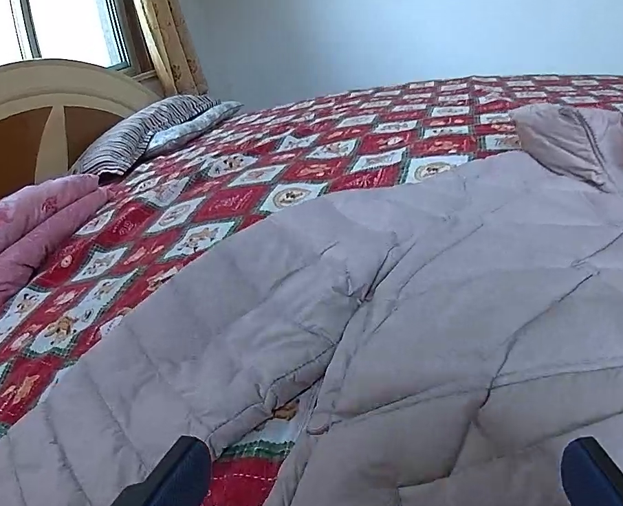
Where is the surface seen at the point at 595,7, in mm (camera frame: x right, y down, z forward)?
(1362, -1374, 1567)

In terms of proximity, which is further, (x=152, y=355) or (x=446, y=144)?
(x=446, y=144)

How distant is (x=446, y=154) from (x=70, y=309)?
0.52 metres

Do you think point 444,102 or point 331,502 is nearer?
point 331,502

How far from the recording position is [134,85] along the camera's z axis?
5.288 feet

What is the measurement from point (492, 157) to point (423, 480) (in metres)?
0.38

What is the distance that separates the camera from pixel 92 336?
1.262 ft

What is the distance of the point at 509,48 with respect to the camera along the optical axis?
1.86m

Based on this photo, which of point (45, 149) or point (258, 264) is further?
point (45, 149)

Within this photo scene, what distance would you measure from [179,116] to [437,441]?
4.860 feet

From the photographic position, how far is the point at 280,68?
230.4cm

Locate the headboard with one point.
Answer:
(2,118)

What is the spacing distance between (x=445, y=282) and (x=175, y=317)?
19.8 centimetres

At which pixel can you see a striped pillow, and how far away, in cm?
(122,139), 120.9 cm

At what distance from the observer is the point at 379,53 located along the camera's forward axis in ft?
6.90

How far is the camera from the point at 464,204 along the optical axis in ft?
1.09

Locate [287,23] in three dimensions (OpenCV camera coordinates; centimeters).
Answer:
(-18.3, -130.4, 215.5)

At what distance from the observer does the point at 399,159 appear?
572mm

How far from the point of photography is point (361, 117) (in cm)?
89.5

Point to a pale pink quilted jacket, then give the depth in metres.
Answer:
[553,325], 0.170 metres
